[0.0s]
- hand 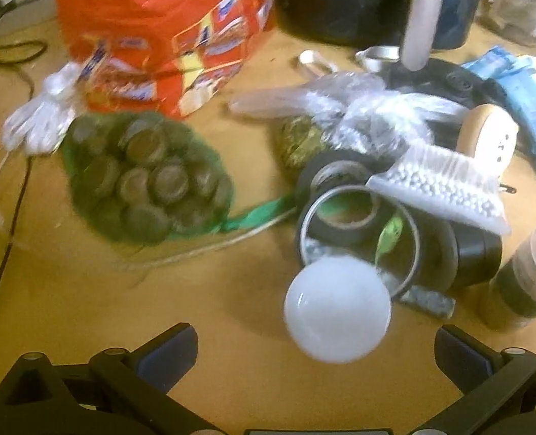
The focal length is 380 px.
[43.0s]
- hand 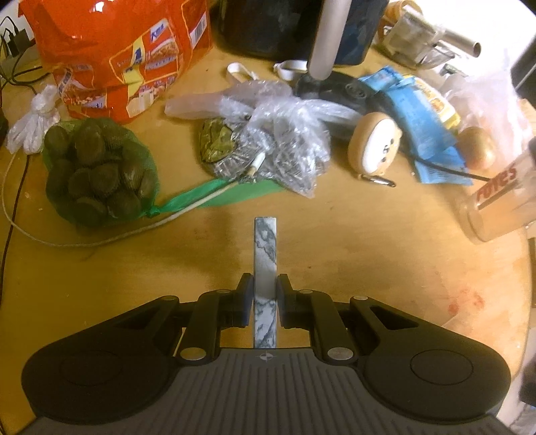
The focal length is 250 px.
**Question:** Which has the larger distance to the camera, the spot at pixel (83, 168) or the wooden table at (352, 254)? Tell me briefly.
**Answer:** The wooden table at (352, 254) lies farther out.

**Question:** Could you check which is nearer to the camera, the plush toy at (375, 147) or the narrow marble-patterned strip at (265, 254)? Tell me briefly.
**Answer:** The narrow marble-patterned strip is nearer the lens.

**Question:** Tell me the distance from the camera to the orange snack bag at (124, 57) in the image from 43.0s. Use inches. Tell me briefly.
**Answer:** Approximately 6.0 in.

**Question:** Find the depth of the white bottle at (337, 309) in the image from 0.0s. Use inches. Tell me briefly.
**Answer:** The depth is 6.8 in.

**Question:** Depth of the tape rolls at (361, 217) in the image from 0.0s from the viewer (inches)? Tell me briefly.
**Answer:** Approximately 10.1 in.

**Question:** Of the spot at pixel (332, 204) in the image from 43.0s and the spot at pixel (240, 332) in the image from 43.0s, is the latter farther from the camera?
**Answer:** no

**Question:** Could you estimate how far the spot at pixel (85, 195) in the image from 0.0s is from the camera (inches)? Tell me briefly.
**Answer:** It's roughly 10.1 in from the lens.

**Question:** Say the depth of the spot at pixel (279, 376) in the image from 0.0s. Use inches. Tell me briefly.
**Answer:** Depth: 8.3 in.

